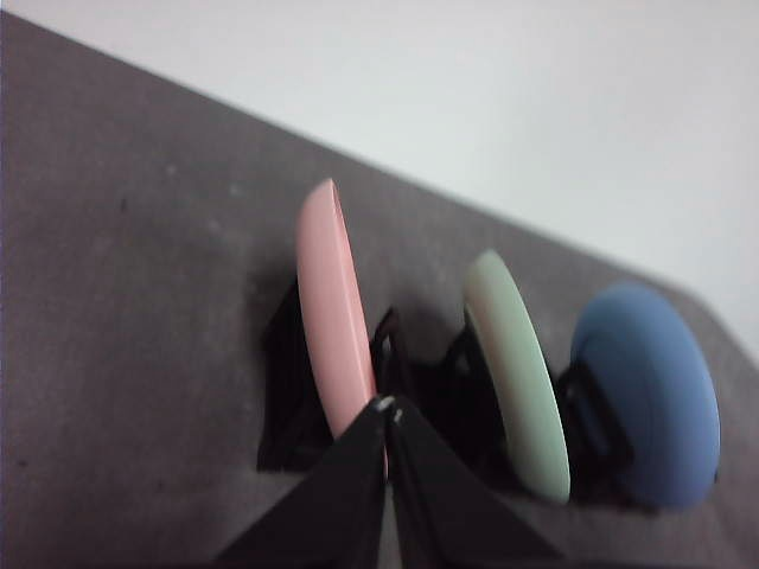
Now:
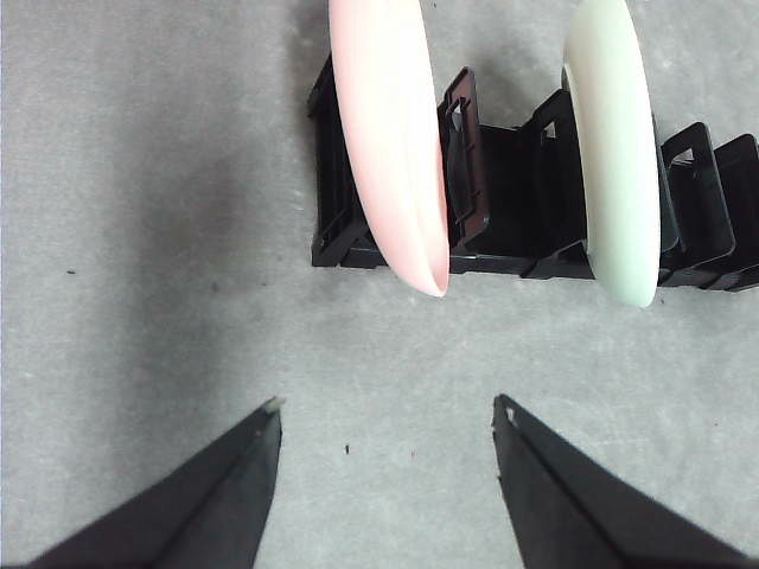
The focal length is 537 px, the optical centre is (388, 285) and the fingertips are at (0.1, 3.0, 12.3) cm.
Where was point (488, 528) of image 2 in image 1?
out of view
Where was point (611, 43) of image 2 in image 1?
[496, 282]
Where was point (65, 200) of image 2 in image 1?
[33, 400]
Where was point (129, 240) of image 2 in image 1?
[85, 438]
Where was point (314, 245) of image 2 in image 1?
[260, 450]
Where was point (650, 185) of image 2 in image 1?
[547, 391]
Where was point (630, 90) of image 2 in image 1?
[517, 317]
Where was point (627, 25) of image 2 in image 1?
[505, 272]
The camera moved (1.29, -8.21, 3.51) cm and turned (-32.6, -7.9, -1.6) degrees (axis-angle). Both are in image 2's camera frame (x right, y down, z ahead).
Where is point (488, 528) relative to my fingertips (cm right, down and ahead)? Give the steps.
Same point in image 1: out of view, so can't triangulate
Estimated depth ≈ 34.2 cm
Right of the camera = (x − centre x) × depth / focal length = (488 − 388) × 34.2 / 537 = 6.4 cm
Down from the camera = (y − centre y) × depth / focal length = (528 − 285) × 34.2 / 537 = 15.5 cm
From the fingertips = (right, down, depth) − fingertips = (6.4, 15.5, 34.2) − (0.1, 3.0, 12.3) = (6.3, 12.5, 21.9) cm
Between the fingers? no
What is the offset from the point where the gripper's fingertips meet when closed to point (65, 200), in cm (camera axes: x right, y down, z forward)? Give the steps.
Same point in image 1: (33, 400)
Lens distortion: small
Corrected for the turn = (33, 400) rotated by (32.6, 7.9, 1.6) degrees = (120, 78)
Parallax in y = 78 − 200 = -122 px
Pixels from centre = 78 − 285 = -207 px
Depth = (focal length × move down − pixels from centre × move ahead) / parallax = (537 × (-8.21) − (-207) × 3.51) / (-122) = (-4408.77 − (-726.57)) / (-122) = -3682.2 / (-122) = 30.2 cm
Right of the camera ≈ -18.0 cm
Down from the camera ≈ -4.7 cm
From the fingertips = (right, down, depth) − fingertips = (-18.0, -4.7, 30.2) − (0.1, 3.0, 12.3) = (-18.1, -7.7, 17.9) cm
Between the fingers? no
